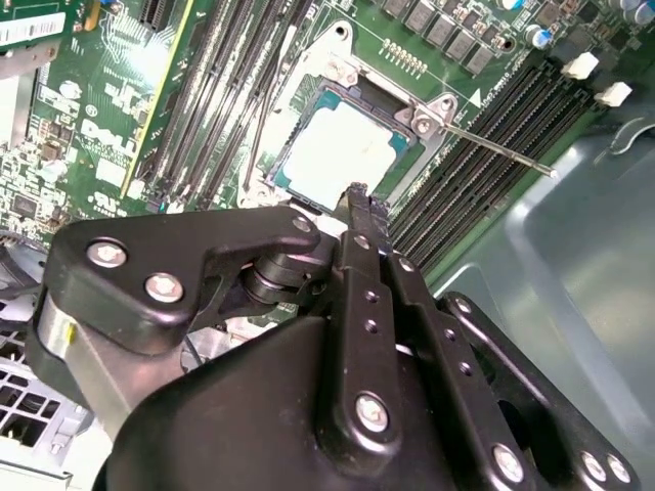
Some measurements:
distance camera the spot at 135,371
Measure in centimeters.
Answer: It's 6.6 centimeters away.
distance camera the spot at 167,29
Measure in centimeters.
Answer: 16.7 centimeters.
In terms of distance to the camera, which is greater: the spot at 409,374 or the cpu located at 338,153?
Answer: That's the cpu located at 338,153.
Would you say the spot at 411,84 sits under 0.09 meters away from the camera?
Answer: no
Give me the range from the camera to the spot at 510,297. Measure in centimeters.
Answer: 18.7 centimeters, roughly.
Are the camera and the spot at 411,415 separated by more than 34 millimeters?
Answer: yes
